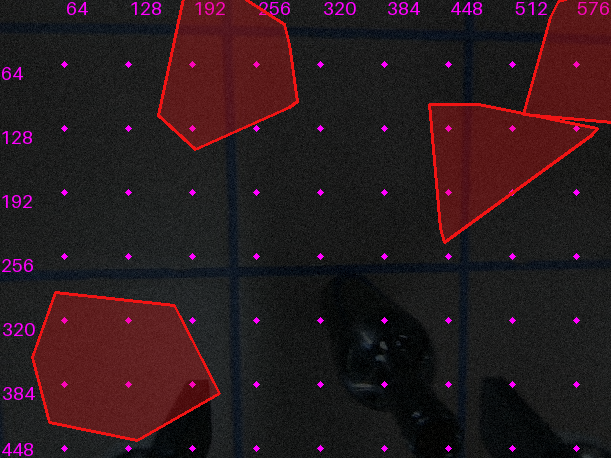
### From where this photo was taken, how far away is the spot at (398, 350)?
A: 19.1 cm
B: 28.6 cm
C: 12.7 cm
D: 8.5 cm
B

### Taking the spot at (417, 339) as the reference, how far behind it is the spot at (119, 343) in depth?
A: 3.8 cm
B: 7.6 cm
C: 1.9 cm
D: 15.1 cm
D

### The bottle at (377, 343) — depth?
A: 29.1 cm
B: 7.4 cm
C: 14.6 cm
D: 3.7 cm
A

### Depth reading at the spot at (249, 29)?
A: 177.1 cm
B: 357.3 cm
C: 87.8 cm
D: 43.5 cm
D

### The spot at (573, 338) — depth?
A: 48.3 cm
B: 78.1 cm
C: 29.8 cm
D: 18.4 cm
A

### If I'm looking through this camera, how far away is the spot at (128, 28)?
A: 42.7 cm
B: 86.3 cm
A

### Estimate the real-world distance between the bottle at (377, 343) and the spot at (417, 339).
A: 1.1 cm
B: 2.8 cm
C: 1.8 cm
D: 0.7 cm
B

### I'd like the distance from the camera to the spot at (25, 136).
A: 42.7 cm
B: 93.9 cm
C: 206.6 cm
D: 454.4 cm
A

